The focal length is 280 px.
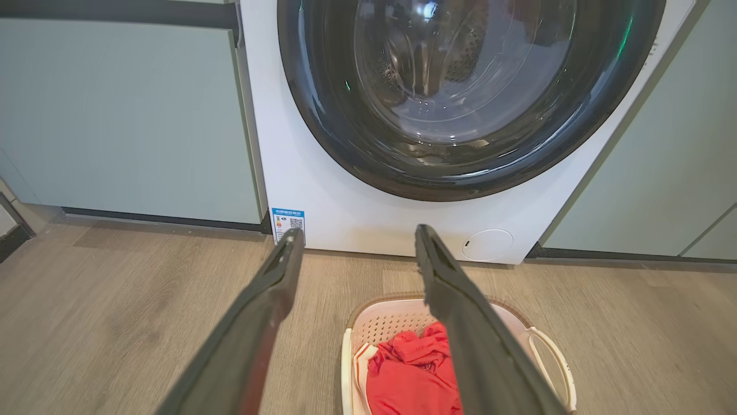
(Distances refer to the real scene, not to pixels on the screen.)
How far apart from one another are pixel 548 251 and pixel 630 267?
12.66 inches

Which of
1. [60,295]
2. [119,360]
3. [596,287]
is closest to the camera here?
[119,360]

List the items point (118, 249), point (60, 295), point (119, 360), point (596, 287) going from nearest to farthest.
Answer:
point (119, 360) < point (60, 295) < point (118, 249) < point (596, 287)

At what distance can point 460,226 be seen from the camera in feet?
2.006

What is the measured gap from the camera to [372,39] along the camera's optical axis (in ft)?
1.326

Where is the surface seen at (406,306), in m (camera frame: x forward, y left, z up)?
(0.468, -0.066, -0.178)

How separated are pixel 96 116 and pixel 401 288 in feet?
2.206

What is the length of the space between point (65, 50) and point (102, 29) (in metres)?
0.081

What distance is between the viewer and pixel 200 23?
378 millimetres

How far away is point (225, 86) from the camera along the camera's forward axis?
1.424 ft

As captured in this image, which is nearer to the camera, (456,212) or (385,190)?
(385,190)

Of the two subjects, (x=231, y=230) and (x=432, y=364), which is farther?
(x=231, y=230)

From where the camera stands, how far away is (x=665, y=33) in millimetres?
378

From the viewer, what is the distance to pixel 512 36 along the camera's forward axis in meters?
0.394

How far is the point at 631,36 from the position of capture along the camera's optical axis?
0.348 meters

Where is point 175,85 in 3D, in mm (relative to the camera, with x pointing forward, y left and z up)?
(433, 300, 178)

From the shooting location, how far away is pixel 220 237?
70.8 cm

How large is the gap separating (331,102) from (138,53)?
293mm

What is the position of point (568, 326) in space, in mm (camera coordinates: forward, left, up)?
(618, -451, -287)

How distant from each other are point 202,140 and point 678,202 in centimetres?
99.8

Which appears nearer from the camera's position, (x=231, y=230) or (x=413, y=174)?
(x=413, y=174)

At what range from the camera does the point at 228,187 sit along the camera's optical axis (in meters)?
0.568

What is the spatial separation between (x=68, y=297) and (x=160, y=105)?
0.458 meters
